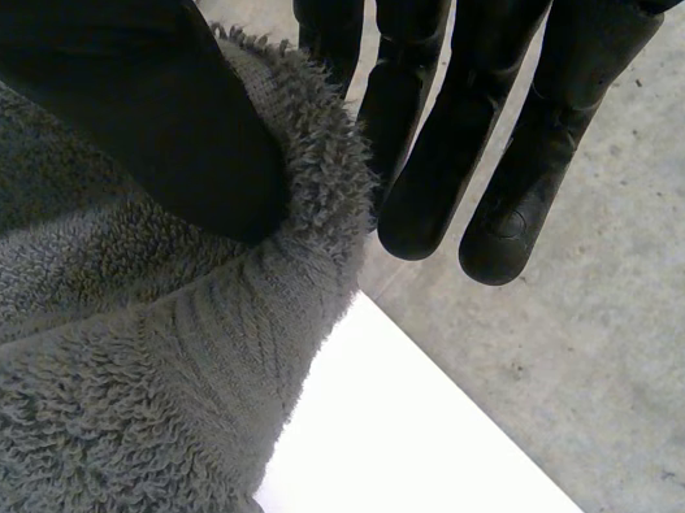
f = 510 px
Q1. How much distance separates the camera from the point at <493, 411>? (in centimetres) Digits only.
A1. 68.1

Q2. If I'm looking through this camera, how far away is the point at <493, 355>? (in centimetres) Digits only.
A2. 68.2

Q3. Find the depth of the point at <615, 327>. (in centimetres) Digits only.
A3. 61.8

Q4. Depth to the point at <684, 327>, please. (in centimetres) Digits only.
A4. 58.7

